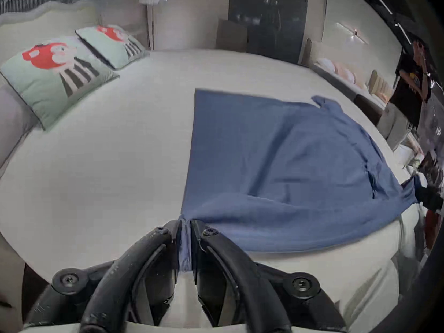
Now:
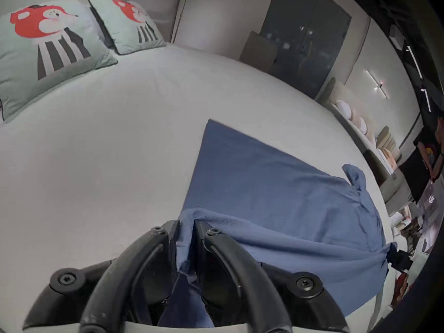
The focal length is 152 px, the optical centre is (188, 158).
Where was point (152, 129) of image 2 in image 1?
[164, 102]
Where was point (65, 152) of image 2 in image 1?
[114, 125]
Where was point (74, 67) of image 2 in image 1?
[90, 84]
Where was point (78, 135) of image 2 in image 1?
[119, 116]
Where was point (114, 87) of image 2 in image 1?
[127, 89]
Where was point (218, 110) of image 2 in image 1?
[203, 85]
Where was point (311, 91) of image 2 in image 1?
[292, 57]
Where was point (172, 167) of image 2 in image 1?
[182, 115]
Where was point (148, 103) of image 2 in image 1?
[156, 92]
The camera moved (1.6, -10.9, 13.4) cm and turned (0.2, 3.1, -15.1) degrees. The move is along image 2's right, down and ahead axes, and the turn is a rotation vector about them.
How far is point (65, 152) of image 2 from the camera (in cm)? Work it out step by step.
Same point in image 1: (114, 125)
Lens distortion: too large to triangulate
Estimated depth ~ 17.2 cm
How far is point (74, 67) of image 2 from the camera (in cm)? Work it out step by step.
Same point in image 1: (90, 84)
Lens distortion: too large to triangulate
Estimated depth ~ 29.1 cm
